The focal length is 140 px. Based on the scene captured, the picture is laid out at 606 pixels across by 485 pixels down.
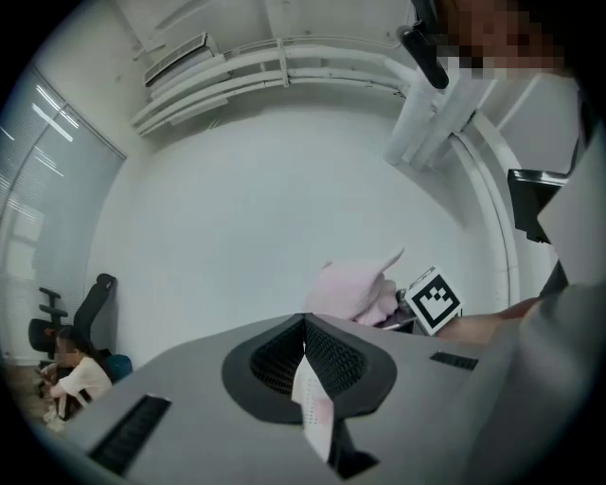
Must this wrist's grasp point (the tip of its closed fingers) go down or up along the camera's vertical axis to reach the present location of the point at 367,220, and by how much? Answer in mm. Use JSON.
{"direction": "up", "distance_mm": 175}

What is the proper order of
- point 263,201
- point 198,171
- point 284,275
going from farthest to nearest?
point 198,171 → point 263,201 → point 284,275

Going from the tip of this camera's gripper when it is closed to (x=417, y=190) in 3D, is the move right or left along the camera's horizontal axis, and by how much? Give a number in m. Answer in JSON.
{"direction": "right", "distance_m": 0.709}

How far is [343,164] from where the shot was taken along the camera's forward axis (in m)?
0.800

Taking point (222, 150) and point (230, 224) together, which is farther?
point (222, 150)

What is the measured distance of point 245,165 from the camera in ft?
2.830

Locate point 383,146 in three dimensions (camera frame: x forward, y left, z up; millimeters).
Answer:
(838, -583, 709)

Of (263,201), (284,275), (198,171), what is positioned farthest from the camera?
(198,171)

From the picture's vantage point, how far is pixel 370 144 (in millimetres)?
845

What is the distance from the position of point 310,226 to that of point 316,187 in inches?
9.67

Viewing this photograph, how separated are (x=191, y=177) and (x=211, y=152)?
28.1cm

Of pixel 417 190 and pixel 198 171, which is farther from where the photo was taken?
pixel 198 171

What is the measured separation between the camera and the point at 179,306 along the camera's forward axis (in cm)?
64.2

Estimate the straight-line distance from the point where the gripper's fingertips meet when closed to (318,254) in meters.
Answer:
0.551

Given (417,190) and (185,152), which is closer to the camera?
(417,190)

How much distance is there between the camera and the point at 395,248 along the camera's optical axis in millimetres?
633

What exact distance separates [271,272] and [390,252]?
580 mm

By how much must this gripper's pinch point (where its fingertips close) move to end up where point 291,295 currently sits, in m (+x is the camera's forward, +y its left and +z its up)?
(0.507, 0.058, -0.175)

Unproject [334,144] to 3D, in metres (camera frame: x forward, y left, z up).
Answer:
(0.857, -0.222, 0.688)

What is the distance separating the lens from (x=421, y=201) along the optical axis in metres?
0.703

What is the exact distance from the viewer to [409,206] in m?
0.697

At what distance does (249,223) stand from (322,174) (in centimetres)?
49.9

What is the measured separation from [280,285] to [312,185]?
56.0cm

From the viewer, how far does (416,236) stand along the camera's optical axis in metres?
0.645

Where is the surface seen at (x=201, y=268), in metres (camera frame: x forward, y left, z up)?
(0.691, 0.560, -0.136)

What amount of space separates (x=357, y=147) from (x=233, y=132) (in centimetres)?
106.6

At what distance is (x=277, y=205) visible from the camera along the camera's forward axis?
2.458ft
